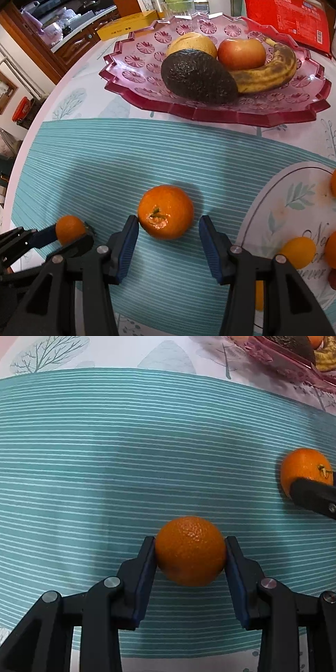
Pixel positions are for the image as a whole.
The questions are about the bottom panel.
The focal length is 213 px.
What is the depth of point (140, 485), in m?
0.139
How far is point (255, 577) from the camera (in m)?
0.083
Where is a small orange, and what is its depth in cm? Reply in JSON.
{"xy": [190, 555], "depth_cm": 9.8}
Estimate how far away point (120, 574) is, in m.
0.085
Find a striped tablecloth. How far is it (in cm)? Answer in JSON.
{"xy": [50, 470], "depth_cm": 12.9}
